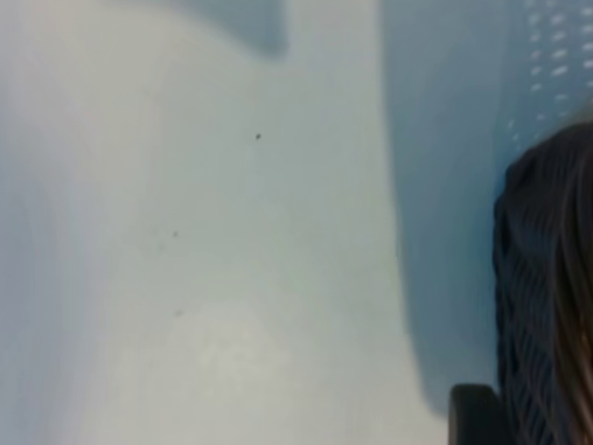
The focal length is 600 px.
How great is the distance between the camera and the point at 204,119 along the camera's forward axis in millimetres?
166

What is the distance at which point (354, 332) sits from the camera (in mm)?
195

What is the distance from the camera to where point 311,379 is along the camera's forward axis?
0.651 feet

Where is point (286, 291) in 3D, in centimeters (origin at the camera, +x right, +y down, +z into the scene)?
(-0.3, 2.1, 18.6)

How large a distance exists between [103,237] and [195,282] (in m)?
0.029

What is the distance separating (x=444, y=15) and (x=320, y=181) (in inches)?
2.24

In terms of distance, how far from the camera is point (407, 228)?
0.607 feet

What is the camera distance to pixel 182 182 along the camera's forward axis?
0.561 feet

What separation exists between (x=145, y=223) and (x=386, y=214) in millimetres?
71

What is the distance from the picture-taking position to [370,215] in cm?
18.2

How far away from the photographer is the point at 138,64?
16.0 cm

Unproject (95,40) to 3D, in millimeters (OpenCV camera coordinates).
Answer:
(-51, -46, 157)

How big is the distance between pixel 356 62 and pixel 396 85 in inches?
0.53

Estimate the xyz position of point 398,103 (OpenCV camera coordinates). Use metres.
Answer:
(0.029, -0.034, 0.171)

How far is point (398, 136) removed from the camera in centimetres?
17.4

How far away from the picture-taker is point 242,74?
6.45 inches

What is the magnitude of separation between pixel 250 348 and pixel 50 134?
0.085m

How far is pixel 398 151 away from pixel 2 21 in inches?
4.26
